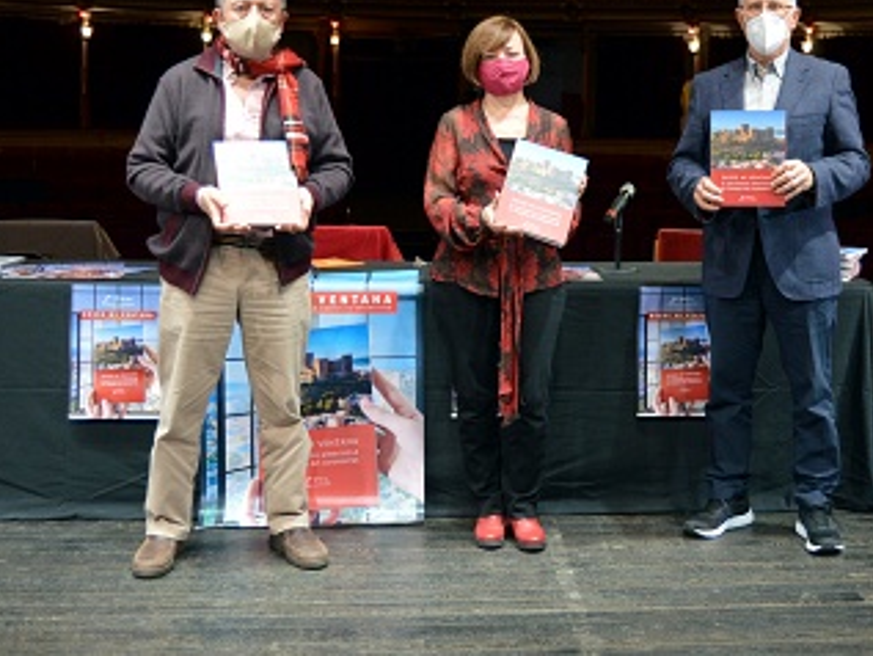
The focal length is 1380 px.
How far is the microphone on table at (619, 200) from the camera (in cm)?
414.3
